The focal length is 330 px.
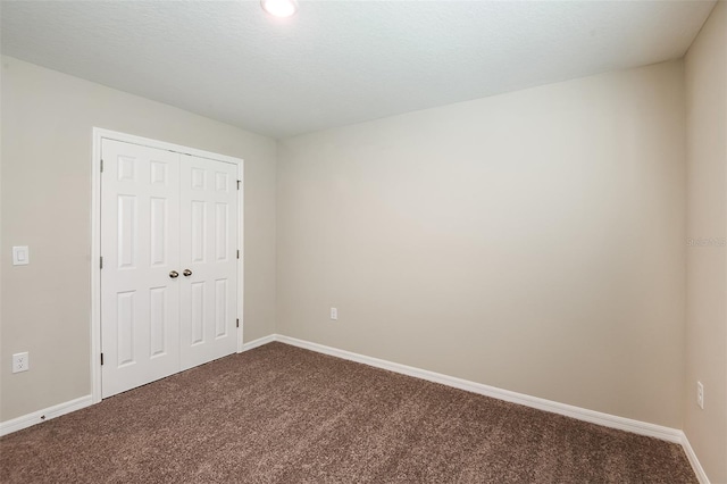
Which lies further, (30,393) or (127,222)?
(127,222)

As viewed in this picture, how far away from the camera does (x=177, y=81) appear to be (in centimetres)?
252

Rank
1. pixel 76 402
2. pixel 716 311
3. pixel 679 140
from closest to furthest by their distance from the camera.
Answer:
pixel 716 311 → pixel 679 140 → pixel 76 402

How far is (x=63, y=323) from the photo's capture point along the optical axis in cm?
244

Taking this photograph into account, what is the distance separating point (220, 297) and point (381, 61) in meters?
2.77

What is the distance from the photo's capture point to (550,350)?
98.7 inches

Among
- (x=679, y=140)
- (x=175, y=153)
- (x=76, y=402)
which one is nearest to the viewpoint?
(x=679, y=140)

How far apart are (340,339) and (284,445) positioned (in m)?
1.57

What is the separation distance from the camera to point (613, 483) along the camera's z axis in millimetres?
1776

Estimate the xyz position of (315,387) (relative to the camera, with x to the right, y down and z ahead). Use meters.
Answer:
(-0.42, 1.26, 2.86)

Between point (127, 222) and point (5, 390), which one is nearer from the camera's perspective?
point (5, 390)

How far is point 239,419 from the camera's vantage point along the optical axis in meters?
2.37

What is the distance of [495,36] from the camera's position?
1.92 metres

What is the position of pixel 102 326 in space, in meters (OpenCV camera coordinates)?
(-2.08, 0.67, 2.64)

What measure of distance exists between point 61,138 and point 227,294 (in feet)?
6.32

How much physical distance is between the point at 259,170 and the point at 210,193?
699 mm

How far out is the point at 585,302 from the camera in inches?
93.4

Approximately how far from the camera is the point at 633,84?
222 cm

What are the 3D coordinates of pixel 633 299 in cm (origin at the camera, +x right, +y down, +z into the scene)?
(181, 38, 223)

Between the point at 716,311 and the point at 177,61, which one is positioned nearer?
the point at 716,311

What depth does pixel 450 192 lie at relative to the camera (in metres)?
2.91

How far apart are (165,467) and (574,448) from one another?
2.44 meters

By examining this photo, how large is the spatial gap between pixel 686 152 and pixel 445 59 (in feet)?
5.25
